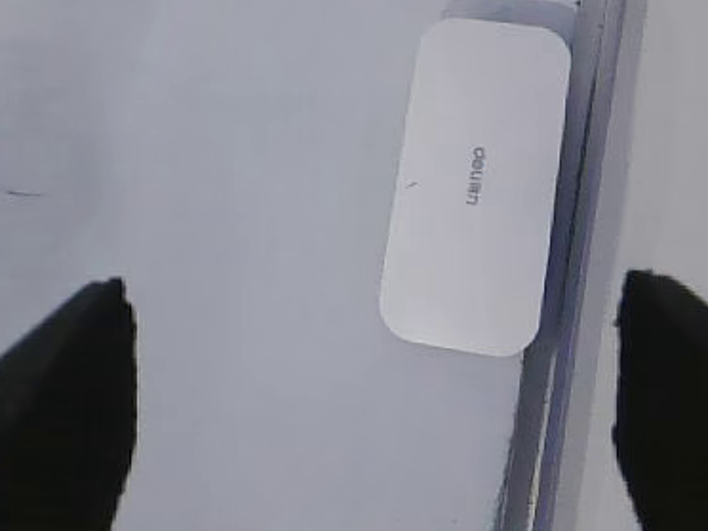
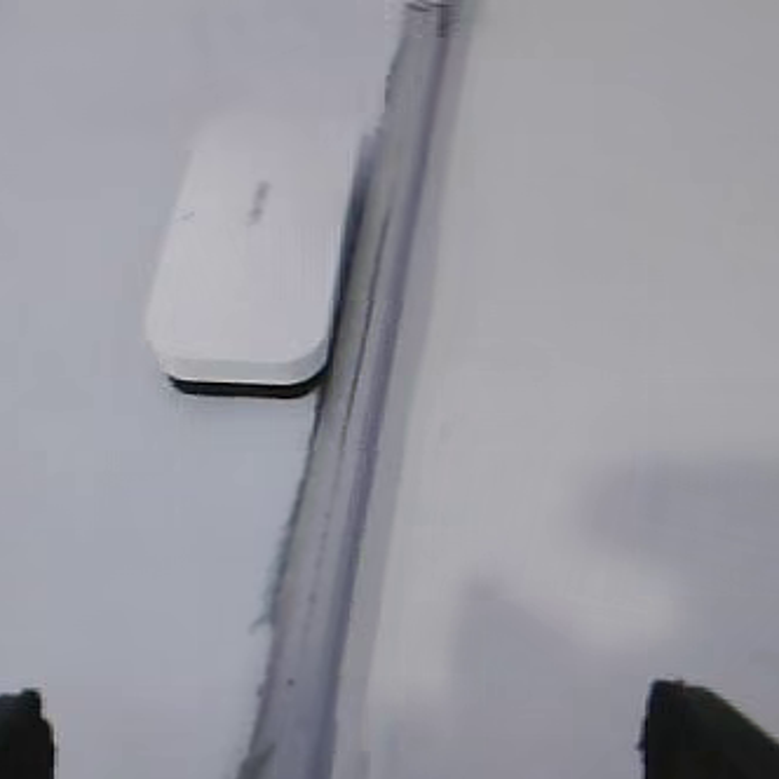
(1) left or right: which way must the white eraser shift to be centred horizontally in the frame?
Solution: Right
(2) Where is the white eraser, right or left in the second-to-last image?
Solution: Right
